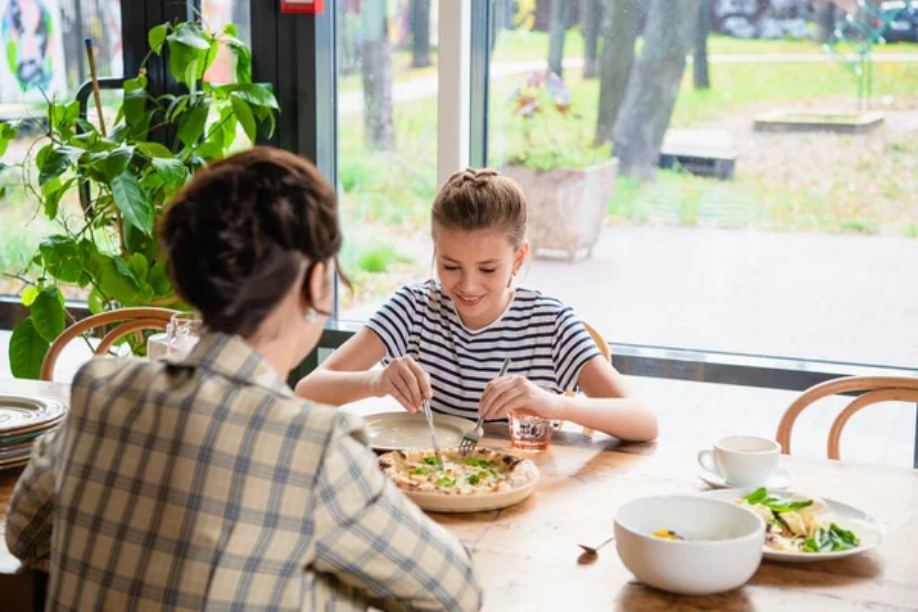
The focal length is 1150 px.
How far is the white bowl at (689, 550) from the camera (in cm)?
131.9
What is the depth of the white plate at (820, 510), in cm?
154.1
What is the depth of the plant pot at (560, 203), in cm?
316.0
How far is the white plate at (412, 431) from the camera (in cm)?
201.5
